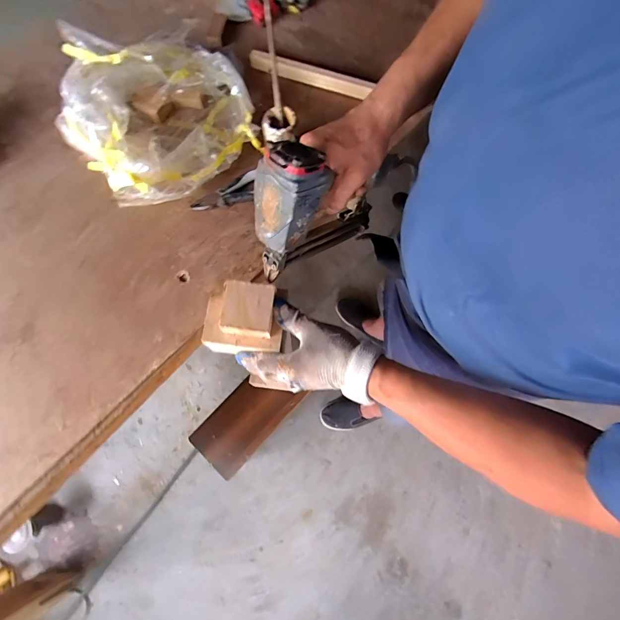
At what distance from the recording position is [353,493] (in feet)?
3.958

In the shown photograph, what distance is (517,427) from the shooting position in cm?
32.2

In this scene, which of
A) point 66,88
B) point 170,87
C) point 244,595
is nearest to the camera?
point 66,88

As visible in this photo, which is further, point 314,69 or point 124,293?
point 314,69

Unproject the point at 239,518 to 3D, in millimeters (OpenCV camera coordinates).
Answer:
(-237, 699, 1200)

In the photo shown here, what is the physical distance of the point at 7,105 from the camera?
0.739m

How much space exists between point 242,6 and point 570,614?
198.6 centimetres

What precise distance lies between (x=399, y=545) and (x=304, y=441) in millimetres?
446

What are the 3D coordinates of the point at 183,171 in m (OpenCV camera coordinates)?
(-0.250, -0.274, 0.708)

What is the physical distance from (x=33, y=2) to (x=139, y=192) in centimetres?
125.1

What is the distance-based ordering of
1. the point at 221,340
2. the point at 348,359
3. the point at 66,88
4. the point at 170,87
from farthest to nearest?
the point at 170,87
the point at 66,88
the point at 221,340
the point at 348,359

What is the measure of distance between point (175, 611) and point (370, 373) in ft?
3.957

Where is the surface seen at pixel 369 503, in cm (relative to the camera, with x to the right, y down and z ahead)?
(20.1, 65.3, 120.4)

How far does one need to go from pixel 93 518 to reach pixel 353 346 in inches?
49.44

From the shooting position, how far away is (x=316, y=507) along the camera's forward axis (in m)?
1.202

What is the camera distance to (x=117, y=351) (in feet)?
1.997

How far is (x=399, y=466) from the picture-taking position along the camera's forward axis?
1259 mm

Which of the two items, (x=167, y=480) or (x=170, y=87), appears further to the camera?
(x=167, y=480)

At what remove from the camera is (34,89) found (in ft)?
2.482

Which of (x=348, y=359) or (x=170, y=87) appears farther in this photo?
(x=170, y=87)

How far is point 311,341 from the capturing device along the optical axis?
1.405 ft

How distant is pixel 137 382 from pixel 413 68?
58.4 cm

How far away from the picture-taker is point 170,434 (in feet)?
4.061
